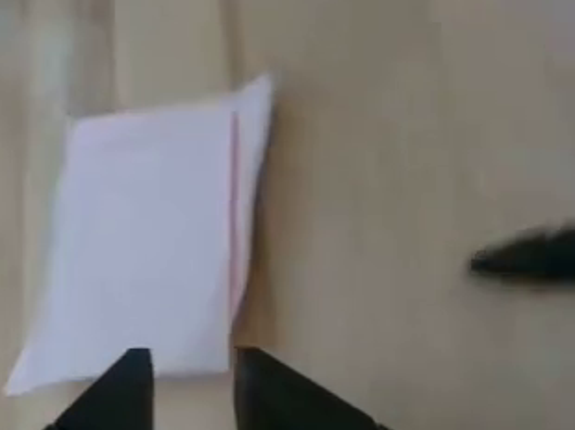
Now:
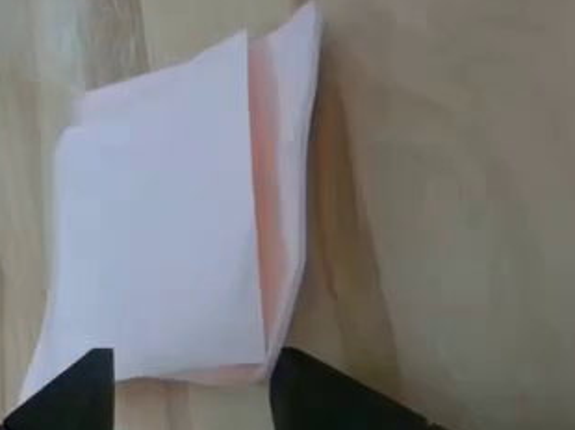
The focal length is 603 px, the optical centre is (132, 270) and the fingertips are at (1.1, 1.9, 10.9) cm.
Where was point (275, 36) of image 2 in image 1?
[240, 101]
